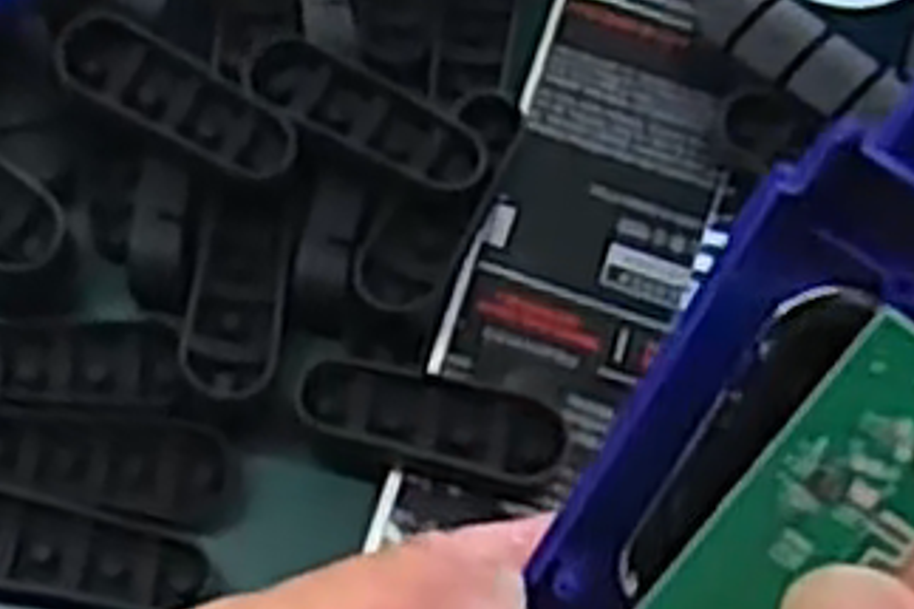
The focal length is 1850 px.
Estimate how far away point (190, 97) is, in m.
0.338
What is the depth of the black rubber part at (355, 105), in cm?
34.3
